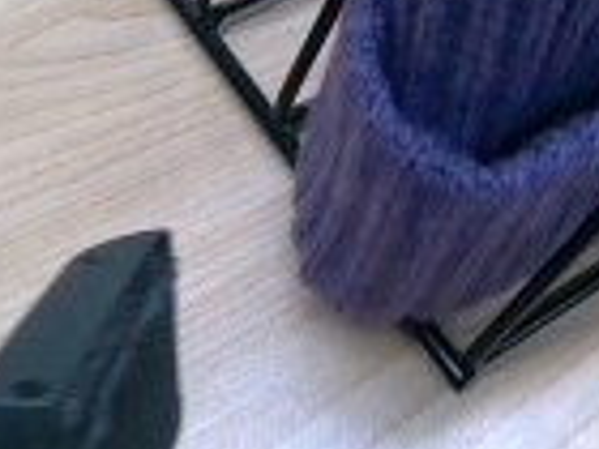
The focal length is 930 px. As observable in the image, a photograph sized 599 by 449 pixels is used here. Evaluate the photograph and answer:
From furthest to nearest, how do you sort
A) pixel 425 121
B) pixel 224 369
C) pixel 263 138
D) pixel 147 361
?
pixel 263 138, pixel 224 369, pixel 425 121, pixel 147 361

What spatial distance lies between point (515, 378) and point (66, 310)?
0.107 meters

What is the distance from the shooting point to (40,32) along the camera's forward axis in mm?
208

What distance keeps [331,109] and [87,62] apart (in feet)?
0.268

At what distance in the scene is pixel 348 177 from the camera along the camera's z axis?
0.464ft

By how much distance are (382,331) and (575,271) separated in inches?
1.59

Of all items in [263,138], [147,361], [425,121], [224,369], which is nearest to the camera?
[147,361]

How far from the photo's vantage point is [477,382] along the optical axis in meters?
0.171

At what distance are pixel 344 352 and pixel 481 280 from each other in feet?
0.111

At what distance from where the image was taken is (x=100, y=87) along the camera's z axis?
201 millimetres

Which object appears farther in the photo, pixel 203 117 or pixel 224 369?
pixel 203 117

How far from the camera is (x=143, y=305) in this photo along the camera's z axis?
0.091 metres

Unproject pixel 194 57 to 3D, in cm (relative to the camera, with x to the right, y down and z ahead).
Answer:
(-2.2, -3.6, 20.4)

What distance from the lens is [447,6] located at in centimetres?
11.9

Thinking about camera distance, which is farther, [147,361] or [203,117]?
[203,117]

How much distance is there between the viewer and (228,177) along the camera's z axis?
190 millimetres

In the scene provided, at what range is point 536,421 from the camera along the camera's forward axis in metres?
0.167

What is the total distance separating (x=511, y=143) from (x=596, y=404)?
2.48 inches

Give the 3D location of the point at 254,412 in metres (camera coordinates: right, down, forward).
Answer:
(-0.008, 0.034, 0.169)

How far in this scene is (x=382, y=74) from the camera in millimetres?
131

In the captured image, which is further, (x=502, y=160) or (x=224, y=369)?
(x=224, y=369)

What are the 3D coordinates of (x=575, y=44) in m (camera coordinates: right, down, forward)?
(0.036, -0.024, 0.121)
